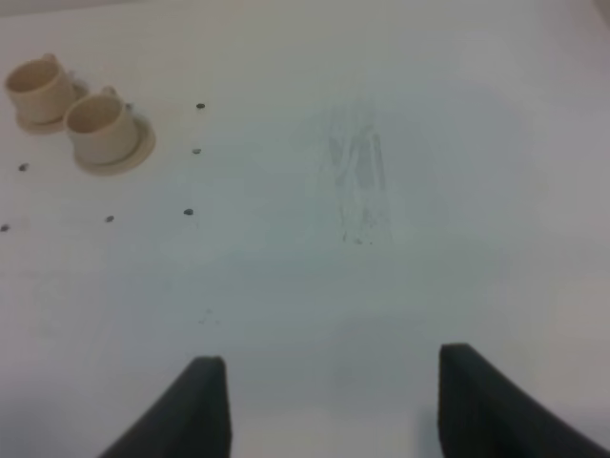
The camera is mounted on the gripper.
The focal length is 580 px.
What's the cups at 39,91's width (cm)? 5.6 cm
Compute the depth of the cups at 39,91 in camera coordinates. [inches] 21.5 in
